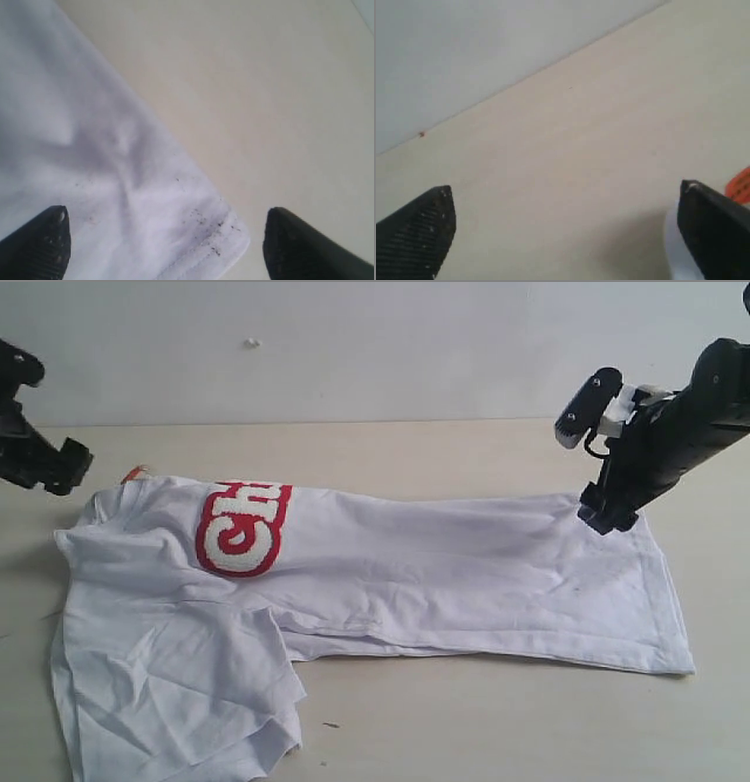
Straight-line distance, gripper fingertips to the shirt @ column 60, row 128 (centimeters)?
Answer:
~7.1 centimeters
